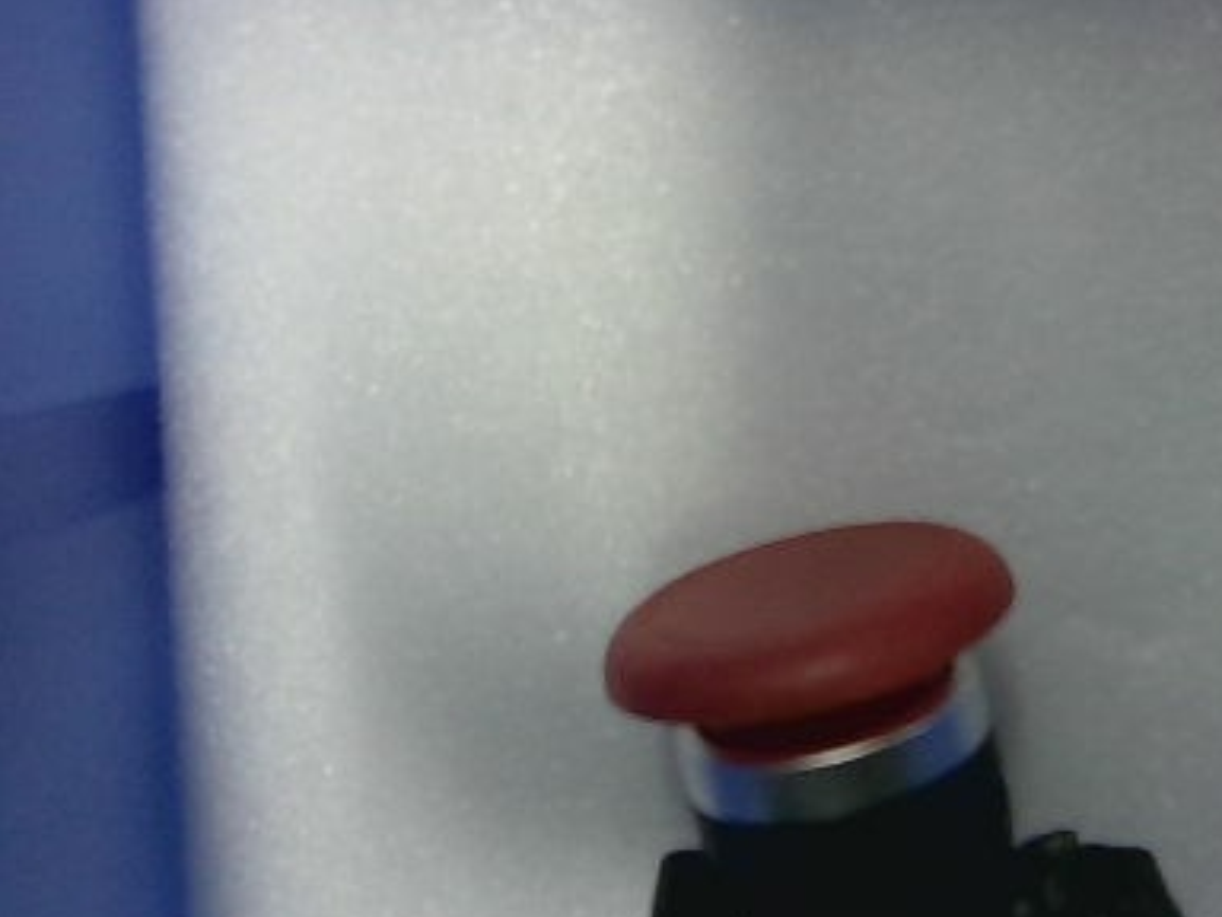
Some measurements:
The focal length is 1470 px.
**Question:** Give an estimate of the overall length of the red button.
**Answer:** Approx. 43 millimetres.

